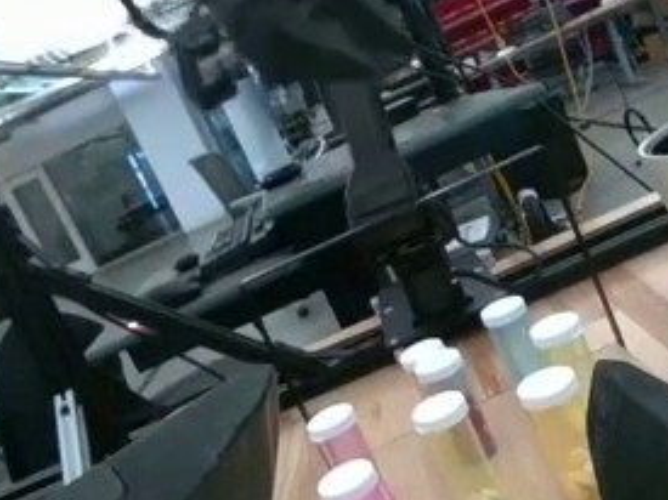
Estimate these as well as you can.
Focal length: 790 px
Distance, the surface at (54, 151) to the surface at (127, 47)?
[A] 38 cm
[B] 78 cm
B
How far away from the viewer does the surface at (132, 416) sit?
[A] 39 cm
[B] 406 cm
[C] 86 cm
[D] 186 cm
C
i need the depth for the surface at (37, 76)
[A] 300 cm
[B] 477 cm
B
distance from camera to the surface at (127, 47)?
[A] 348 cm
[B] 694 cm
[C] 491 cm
C
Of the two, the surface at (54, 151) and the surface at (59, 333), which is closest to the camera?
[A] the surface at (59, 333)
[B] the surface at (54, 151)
A
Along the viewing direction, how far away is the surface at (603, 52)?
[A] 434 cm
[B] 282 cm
A
